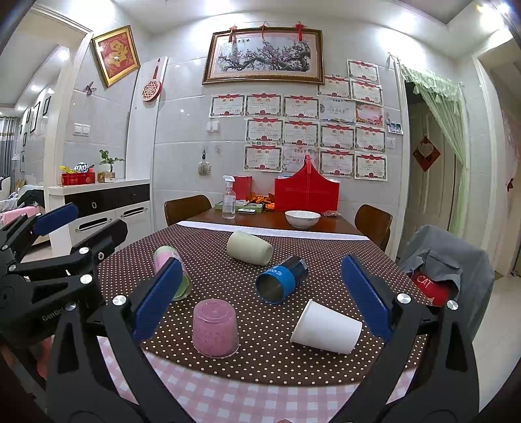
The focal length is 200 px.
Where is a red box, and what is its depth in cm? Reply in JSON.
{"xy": [306, 192], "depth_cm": 123.4}
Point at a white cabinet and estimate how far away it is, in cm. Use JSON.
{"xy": [107, 208], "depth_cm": 108.1}
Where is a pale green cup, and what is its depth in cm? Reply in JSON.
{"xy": [248, 248], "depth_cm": 49.9}
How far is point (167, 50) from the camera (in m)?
1.41
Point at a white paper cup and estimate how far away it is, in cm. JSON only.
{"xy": [325, 327], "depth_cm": 21.8}
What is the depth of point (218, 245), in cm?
63.9
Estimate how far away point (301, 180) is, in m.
1.23
